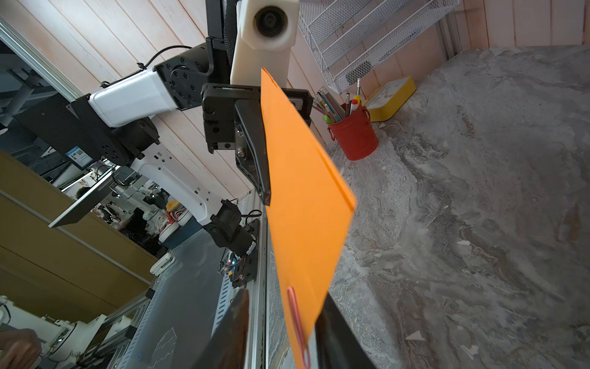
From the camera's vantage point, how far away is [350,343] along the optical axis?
0.063m

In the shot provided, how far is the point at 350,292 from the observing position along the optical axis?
329mm

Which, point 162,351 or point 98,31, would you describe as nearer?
point 162,351

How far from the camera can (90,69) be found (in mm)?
614

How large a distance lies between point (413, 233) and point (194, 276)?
2.102 feet

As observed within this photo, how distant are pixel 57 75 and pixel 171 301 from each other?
721 millimetres

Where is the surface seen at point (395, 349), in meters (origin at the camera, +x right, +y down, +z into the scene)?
(0.135, 0.189, 0.249)

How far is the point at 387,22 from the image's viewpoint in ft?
1.768

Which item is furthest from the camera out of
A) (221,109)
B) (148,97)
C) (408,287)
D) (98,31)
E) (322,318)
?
(98,31)

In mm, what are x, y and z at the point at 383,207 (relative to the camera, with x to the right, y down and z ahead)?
(194, 47, 399)

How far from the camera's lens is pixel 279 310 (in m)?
0.390

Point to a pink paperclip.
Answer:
[296,322]

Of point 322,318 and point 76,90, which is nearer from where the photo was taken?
point 322,318

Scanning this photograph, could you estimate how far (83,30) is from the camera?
570 mm

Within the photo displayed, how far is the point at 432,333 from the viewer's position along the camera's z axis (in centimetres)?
23.8

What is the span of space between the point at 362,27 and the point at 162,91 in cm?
51.5

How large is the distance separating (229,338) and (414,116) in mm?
618

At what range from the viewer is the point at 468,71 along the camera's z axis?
20.34 inches
